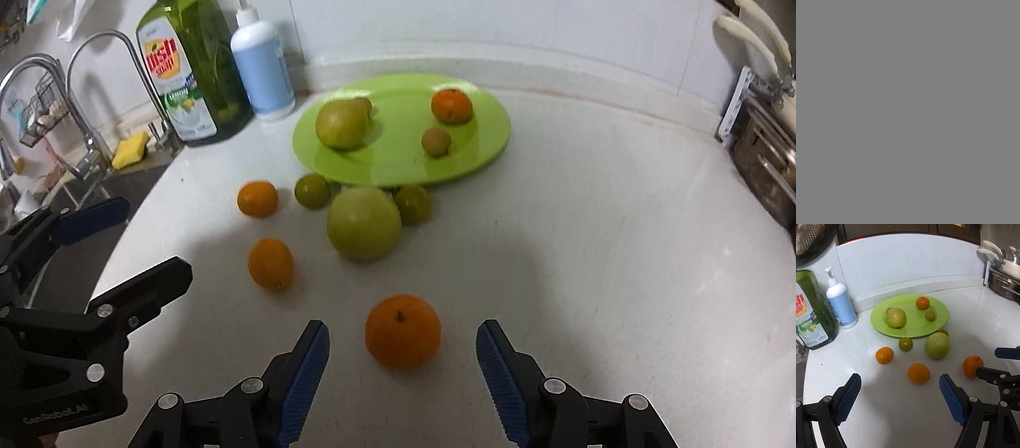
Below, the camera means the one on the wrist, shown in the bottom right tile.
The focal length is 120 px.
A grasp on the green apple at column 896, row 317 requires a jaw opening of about 49 mm.
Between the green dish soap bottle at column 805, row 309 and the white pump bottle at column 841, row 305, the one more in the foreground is the green dish soap bottle.
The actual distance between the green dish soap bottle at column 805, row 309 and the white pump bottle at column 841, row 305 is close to 98 mm.
